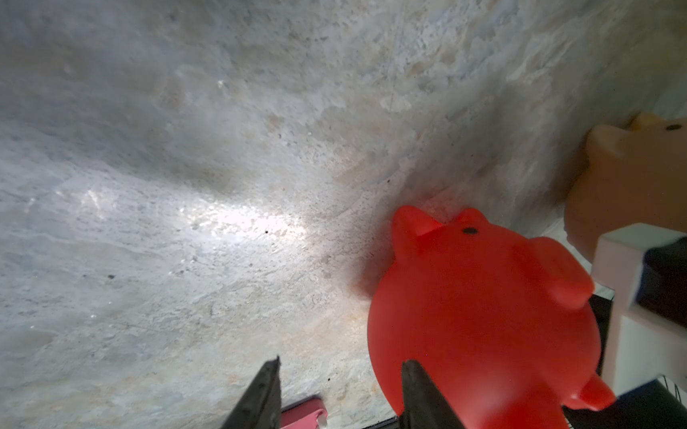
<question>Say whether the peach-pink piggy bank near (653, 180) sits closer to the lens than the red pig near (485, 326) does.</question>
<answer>no</answer>
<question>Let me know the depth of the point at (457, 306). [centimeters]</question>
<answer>about 11.8 cm</answer>
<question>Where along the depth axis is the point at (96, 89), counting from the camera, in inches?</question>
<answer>about 3.1 in</answer>
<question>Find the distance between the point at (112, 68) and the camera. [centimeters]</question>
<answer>about 7.8 cm</answer>
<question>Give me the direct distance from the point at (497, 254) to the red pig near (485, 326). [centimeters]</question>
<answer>about 3.1 cm</answer>
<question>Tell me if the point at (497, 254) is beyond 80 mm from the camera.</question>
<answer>yes</answer>
